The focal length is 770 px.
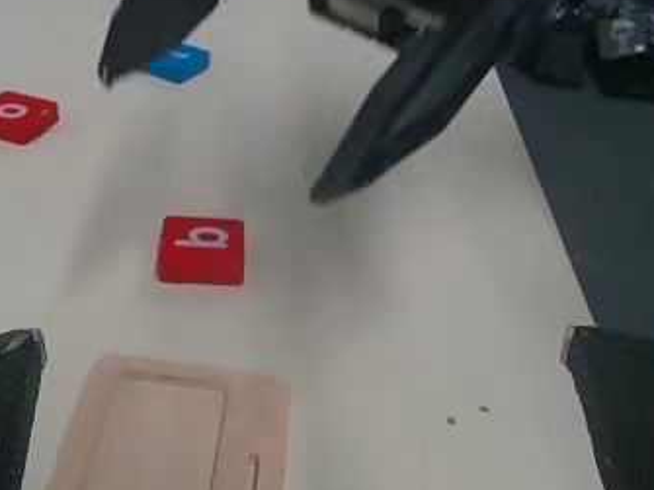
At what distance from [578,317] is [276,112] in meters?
0.183

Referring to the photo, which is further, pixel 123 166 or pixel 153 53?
pixel 123 166

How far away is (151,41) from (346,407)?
0.122 m

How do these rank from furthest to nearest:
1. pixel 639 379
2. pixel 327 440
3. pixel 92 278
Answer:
pixel 92 278
pixel 327 440
pixel 639 379

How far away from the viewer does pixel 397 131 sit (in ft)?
0.626

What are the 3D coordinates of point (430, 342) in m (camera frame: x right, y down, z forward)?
(0.034, 0.033, 0.259)

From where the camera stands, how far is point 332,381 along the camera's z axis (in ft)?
0.780

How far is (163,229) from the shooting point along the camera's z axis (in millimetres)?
282

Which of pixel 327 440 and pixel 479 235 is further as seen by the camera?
pixel 479 235

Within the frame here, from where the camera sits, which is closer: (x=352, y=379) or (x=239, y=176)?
(x=352, y=379)

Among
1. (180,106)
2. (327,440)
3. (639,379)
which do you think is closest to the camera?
(639,379)

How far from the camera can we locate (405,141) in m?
0.193

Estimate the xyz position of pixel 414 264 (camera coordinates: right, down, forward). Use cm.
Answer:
(3.2, 0.8, 29.7)

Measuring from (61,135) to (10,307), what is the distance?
0.412 ft

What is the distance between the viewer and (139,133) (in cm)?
35.8

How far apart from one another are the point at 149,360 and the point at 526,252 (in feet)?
0.519

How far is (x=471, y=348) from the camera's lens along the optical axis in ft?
0.854

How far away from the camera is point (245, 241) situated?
0.295 metres

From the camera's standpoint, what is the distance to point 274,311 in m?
0.263

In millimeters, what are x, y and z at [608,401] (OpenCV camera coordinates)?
(34, 19, 98)

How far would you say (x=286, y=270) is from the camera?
0.929 feet

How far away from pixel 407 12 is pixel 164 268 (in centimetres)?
11.6

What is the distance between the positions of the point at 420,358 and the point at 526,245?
0.295 ft
